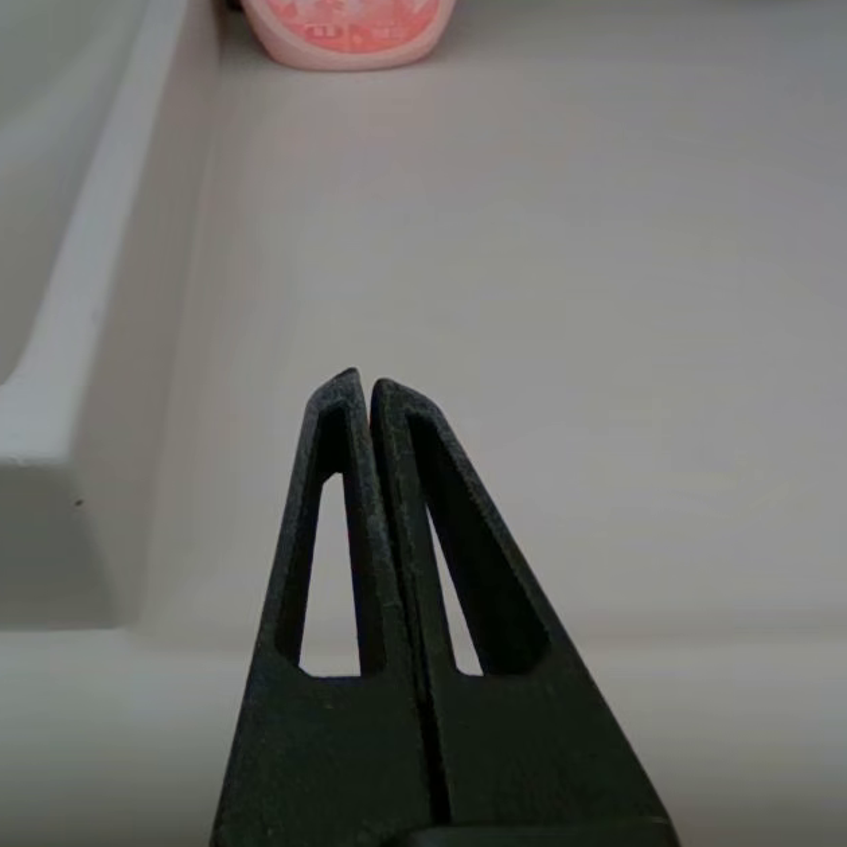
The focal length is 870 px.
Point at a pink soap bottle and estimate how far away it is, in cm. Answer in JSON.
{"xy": [346, 11], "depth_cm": 38.2}
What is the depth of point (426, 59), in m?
0.41
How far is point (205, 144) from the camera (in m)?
0.35
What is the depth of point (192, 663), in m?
0.19
